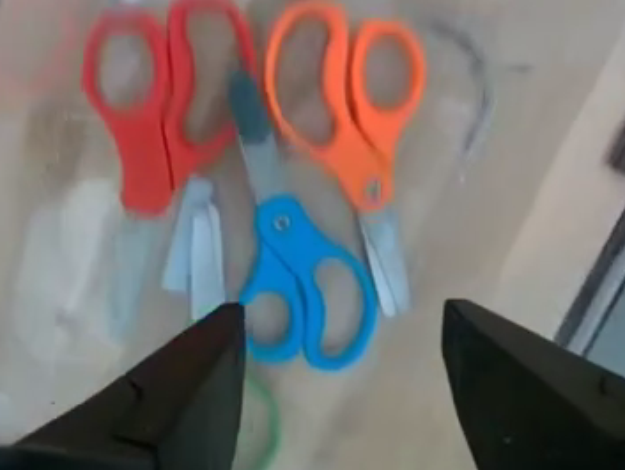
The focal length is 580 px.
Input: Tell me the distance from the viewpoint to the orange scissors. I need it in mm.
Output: 212 mm from the camera.
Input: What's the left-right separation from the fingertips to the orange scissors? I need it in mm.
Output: Roughly 15 mm right for the orange scissors.
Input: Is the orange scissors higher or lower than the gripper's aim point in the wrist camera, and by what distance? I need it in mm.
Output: Target offset 4 mm up.
